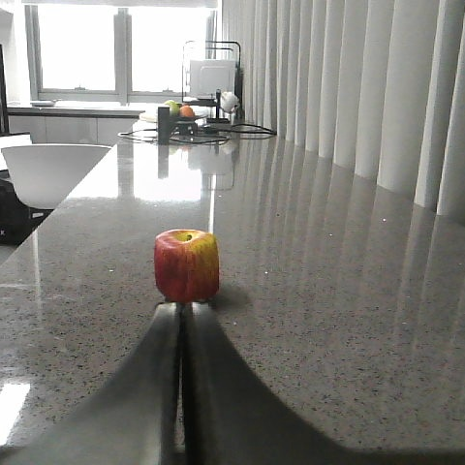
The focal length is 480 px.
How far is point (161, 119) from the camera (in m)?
1.871
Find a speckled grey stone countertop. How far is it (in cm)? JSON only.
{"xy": [340, 321], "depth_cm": 44.9}
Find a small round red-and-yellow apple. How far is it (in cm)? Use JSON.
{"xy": [187, 264], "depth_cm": 44.7}
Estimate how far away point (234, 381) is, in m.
0.085
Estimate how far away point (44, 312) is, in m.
0.444
